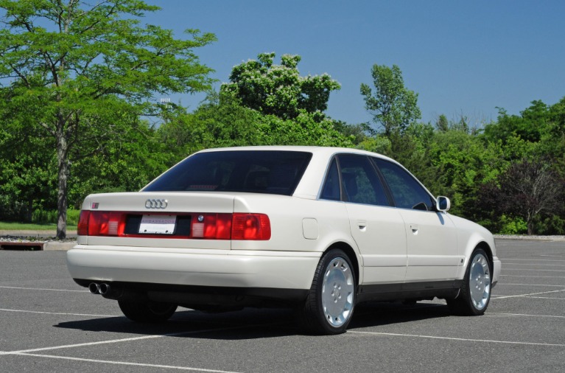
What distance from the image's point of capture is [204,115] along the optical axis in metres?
33.8

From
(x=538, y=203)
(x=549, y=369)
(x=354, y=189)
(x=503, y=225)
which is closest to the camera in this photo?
(x=549, y=369)

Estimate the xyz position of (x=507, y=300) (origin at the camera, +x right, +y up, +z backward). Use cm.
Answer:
(292, -148, -1136)

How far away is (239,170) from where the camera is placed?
7.92m

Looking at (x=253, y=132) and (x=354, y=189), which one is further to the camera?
(x=253, y=132)

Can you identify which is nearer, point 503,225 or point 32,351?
point 32,351

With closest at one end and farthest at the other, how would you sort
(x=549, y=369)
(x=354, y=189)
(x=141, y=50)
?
(x=549, y=369) → (x=354, y=189) → (x=141, y=50)

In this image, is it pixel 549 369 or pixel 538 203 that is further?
pixel 538 203

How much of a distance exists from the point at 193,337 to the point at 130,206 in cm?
122

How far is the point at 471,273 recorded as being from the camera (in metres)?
9.60

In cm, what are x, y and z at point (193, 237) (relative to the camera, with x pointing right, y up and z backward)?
(-71, -41, -696)

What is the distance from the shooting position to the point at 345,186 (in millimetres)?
8031

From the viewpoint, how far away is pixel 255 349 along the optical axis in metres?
6.55

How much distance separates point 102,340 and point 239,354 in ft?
4.04

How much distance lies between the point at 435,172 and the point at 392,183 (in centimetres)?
6393

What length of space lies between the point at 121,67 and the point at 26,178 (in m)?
25.1

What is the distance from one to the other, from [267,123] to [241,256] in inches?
2335

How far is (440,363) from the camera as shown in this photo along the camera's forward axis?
5992mm

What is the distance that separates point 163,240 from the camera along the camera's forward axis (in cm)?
708

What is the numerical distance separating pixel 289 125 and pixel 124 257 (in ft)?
193

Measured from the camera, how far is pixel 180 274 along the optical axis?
22.6 feet

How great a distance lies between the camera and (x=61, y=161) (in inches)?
1260

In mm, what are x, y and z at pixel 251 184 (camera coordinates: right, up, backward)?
(-272, 16, -7691)
